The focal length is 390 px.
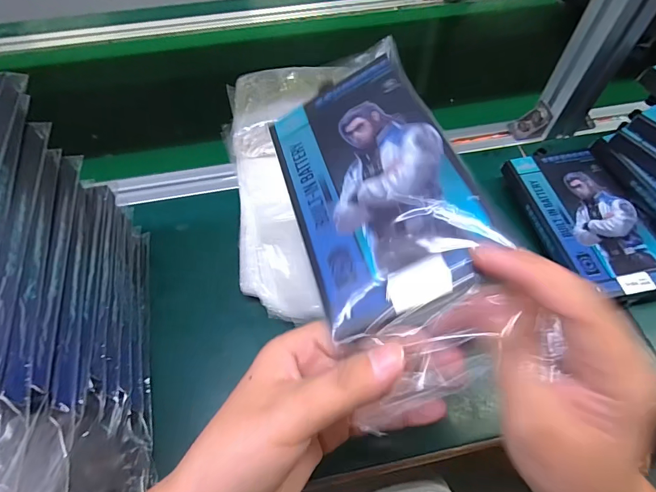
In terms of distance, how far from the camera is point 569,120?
0.456 m

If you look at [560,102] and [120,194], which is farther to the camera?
[560,102]

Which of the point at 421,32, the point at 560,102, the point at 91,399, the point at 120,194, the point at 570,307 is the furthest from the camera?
the point at 421,32

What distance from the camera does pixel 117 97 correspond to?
511 millimetres

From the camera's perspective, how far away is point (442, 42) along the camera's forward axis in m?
0.719

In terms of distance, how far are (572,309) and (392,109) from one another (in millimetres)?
148

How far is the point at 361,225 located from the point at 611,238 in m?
0.284

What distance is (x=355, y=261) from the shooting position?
0.659 ft

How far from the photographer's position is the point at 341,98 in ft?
0.837

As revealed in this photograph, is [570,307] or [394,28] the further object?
[394,28]

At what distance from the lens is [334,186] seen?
0.227 m

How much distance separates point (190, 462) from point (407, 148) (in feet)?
0.632

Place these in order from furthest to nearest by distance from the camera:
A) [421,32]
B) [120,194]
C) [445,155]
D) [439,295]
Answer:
[421,32] → [120,194] → [445,155] → [439,295]

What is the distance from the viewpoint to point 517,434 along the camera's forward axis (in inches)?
6.68

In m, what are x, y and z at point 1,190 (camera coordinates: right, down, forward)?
(-0.173, -0.029, 0.204)

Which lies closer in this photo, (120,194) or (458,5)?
(120,194)

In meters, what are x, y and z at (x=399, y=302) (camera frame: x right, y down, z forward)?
(0.034, 0.027, 0.183)

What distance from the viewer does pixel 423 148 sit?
21.2 centimetres

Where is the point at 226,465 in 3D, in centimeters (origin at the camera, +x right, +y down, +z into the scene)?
(-4.4, 9.5, 16.6)

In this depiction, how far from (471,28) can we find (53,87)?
658 mm

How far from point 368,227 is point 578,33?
36.2cm

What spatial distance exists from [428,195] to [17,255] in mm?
221

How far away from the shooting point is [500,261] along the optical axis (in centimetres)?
15.6
